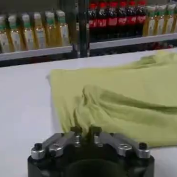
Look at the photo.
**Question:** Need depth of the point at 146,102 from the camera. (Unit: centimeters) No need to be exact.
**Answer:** roughly 30 centimeters

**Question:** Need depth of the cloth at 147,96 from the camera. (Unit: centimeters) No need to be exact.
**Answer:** roughly 33 centimeters

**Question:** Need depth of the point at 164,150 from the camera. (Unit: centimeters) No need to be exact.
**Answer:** roughly 21 centimeters

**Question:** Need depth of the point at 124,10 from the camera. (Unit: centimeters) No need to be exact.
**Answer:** roughly 108 centimeters

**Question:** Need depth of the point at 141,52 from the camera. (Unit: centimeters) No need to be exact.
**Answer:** roughly 59 centimeters

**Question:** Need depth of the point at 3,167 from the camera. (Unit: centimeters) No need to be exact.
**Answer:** roughly 18 centimeters

